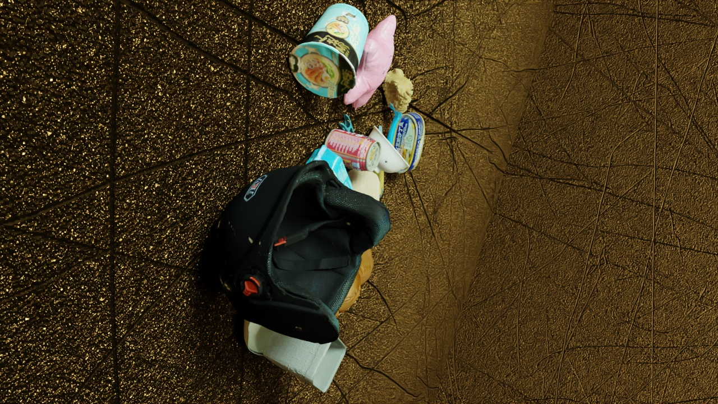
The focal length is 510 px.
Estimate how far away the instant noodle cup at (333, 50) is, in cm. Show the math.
Edges: (364, 15), (304, 87)
True size parallel to the image plane ≈ 14.9 cm
Size in pixels = √((364 − 304)² + (87 − 15)²) = 94 px
Distance = focal length × true size ÷ size in pixels = 510 × 14.9 ÷ 94 = 80.8 cm
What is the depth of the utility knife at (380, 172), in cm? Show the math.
Edges: (380, 125), (380, 199)
True size parallel to the image plane ≈ 17.8 cm
Size in pixels = 199 − 125 = 74 px
Distance = focal length × true size ÷ size in pixels = 510 × 17.8 ÷ 74 = 122.7 cm
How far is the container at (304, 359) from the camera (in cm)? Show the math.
Edges: (273, 334), (337, 371)
True size parallel to the image plane ≈ 13.1 cm
Size in pixels = √((337 − 273)² + (371 − 334)²) = 74 px
Distance = focal length × true size ÷ size in pixels = 510 × 13.1 ÷ 74 = 90.3 cm
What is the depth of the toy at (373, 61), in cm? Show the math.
Edges: (393, 15), (356, 108)
True size parallel to the image plane ≈ 18.9 cm
Size in pixels = √((393 − 356)² + (108 − 15)²) = 100 px
Distance = focal length × true size ÷ size in pixels = 510 × 18.9 ÷ 100 = 96.4 cm
